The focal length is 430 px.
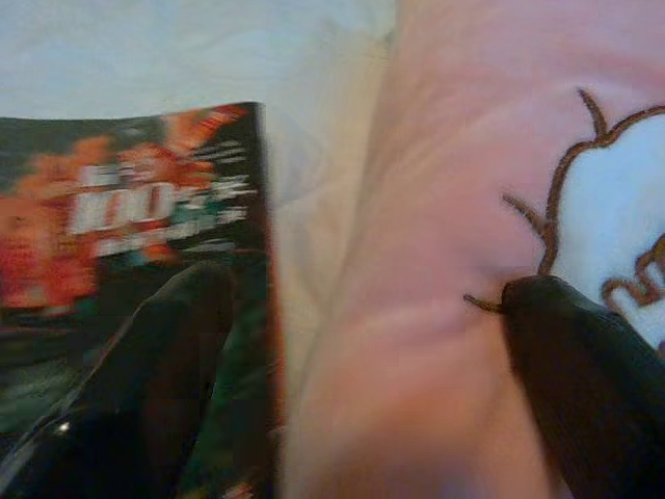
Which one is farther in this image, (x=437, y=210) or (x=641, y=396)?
(x=437, y=210)

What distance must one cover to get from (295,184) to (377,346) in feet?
0.519

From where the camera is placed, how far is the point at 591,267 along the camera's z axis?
0.352ft

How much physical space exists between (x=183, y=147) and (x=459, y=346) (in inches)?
7.72

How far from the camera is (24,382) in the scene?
16.0 cm

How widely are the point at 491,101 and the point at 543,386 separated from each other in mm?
91

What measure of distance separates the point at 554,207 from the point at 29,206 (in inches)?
8.94

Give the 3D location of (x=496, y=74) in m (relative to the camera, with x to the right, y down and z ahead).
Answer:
(0.053, -0.059, 0.141)

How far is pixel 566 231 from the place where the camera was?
0.111m

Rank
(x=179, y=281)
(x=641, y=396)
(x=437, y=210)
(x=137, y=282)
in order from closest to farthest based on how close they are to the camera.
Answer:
(x=641, y=396), (x=179, y=281), (x=437, y=210), (x=137, y=282)

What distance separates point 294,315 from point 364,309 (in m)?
0.089

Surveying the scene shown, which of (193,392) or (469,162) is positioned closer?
(193,392)

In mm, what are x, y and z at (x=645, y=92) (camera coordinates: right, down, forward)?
(96, -49, 131)

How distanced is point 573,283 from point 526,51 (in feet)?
0.283

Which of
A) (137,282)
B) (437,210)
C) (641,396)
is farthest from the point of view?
(137,282)

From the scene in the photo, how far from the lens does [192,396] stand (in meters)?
0.074

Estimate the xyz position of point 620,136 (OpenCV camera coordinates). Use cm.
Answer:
(8.4, -3.3, 12.4)

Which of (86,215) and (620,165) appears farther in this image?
(86,215)

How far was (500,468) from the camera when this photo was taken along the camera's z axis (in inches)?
3.24

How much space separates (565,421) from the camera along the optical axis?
0.246 feet

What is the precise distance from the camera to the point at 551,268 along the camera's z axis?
106 mm

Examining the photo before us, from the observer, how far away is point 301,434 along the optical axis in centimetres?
9.4

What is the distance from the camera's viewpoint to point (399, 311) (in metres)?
0.103
